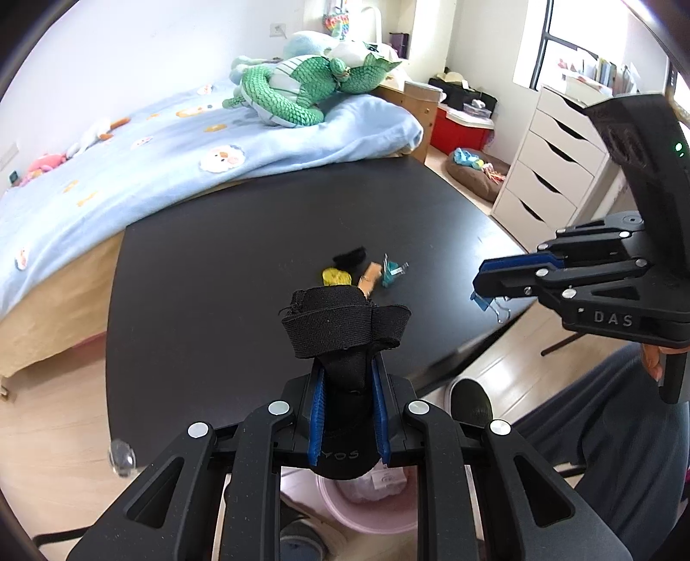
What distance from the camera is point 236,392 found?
20.8cm

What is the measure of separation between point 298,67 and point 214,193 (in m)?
0.33

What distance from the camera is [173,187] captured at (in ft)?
1.18

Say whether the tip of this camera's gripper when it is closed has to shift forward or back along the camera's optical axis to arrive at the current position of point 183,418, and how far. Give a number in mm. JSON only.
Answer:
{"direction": "forward", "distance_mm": 54}

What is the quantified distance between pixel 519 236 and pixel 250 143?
1086mm

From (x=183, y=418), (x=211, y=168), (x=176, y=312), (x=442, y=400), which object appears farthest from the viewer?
(x=442, y=400)

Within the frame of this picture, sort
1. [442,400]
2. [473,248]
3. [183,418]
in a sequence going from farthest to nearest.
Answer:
1. [442,400]
2. [473,248]
3. [183,418]

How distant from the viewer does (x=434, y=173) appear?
472 mm

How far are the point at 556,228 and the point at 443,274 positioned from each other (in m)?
0.88

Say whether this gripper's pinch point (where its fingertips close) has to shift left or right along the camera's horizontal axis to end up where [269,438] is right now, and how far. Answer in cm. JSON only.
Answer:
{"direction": "left", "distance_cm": 2.2}

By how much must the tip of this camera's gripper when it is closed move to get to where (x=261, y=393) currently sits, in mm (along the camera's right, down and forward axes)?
(-74, 52, 79)

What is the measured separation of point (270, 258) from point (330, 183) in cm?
19.2

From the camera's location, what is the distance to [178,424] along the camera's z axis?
0.591 ft

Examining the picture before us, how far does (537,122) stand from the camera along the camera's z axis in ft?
2.13

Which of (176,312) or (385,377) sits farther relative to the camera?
(176,312)

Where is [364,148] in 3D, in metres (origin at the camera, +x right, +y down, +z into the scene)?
(0.031, -0.278, 0.458)

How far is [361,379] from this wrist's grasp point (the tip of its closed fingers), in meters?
0.03

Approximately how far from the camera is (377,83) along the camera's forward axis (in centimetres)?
50.5

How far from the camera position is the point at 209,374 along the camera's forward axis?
8.41 inches

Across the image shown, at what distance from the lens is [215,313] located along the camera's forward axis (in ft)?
0.83

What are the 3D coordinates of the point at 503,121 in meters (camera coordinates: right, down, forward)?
(0.994, -1.099, 1.219)

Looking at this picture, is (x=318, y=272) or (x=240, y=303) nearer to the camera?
(x=240, y=303)

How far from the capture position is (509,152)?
4.300ft

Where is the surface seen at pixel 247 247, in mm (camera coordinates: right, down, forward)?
(-127, -56, 315)

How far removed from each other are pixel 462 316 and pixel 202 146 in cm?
59.1

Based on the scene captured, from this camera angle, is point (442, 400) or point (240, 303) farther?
point (442, 400)

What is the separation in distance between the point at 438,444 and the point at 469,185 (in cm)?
140.0
